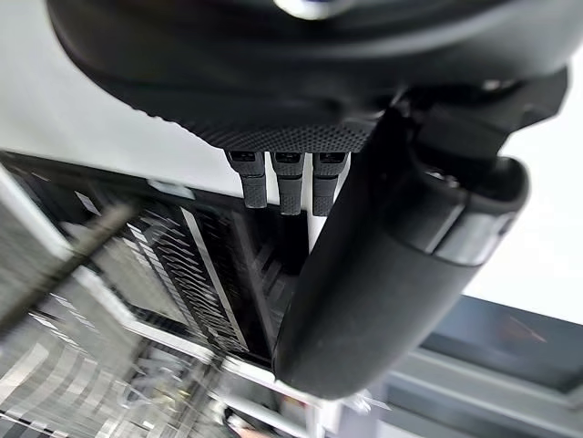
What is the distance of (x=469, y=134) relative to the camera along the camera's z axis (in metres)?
0.045

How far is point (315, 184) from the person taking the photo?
5.73 inches

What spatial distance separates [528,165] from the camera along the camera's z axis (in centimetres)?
24.4

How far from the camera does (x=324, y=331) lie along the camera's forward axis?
0.200 ft

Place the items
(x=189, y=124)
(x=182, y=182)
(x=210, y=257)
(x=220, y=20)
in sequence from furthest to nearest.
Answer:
(x=210, y=257)
(x=182, y=182)
(x=189, y=124)
(x=220, y=20)

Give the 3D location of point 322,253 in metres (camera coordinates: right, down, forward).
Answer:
(0.004, 0.005, 0.058)

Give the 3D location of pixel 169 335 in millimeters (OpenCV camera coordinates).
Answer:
(-394, 302, 781)

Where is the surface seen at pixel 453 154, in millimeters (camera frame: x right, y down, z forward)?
(25, -13, 46)

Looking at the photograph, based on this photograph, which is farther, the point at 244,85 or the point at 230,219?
the point at 230,219

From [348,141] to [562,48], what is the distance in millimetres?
50

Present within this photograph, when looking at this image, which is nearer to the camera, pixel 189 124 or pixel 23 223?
pixel 189 124

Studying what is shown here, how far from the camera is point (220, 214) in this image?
1.110 ft

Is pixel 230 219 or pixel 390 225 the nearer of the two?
pixel 390 225

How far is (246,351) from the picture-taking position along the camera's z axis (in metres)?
0.669

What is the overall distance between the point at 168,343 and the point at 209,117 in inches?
35.77

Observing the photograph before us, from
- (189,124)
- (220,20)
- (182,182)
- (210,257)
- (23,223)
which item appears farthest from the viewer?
(23,223)

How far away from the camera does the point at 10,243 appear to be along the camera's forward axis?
595 mm

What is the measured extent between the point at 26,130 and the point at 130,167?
177 mm

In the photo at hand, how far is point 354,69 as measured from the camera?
0.042 meters

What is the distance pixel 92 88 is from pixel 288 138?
0.308 m

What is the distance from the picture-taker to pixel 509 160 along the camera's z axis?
0.156ft

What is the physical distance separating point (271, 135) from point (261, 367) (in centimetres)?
73.8
